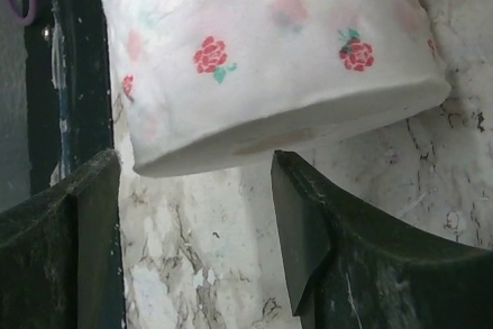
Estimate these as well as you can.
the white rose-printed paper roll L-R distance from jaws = 0.8 inches right.
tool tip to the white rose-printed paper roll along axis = 0.3 inches.
